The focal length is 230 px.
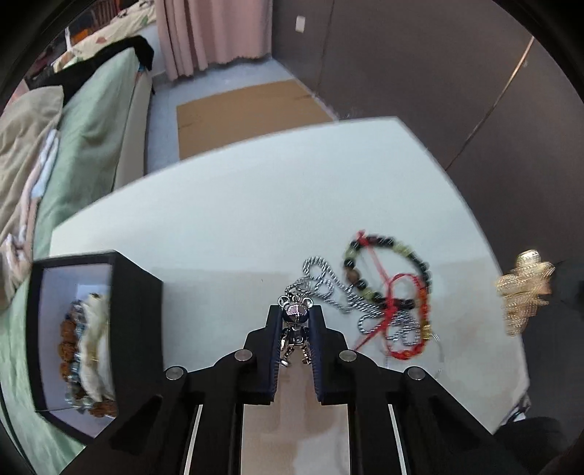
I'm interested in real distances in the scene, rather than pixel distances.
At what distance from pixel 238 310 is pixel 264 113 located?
0.99m

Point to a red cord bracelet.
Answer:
(402, 329)

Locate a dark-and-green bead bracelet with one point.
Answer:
[387, 270]

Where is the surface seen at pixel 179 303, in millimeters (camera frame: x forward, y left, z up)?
(138, 79, -34)

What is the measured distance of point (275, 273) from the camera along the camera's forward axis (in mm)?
150

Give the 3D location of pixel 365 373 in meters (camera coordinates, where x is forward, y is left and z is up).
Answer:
(0.069, -0.025, -0.042)

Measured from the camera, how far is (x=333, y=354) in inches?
3.24

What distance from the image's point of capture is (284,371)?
0.418 feet

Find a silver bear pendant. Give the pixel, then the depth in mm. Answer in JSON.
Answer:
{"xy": [295, 336], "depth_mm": 121}

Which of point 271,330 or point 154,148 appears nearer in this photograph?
point 271,330

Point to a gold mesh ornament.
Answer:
[522,289]

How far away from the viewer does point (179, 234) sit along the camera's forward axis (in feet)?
0.51

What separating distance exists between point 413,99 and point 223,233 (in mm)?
667

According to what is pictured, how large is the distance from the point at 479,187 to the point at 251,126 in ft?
2.79

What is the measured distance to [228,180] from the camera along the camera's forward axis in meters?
0.17

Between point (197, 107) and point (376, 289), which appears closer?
point (376, 289)

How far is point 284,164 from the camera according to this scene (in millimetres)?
184

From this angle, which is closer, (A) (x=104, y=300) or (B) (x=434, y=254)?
(A) (x=104, y=300)

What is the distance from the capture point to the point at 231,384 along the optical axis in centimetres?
6.3

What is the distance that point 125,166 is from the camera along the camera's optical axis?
436 mm

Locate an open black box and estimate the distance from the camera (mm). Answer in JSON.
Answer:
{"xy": [139, 329], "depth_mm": 100}

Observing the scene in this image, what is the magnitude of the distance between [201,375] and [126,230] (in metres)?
0.15

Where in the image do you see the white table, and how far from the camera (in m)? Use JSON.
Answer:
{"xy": [256, 219], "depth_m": 0.163}
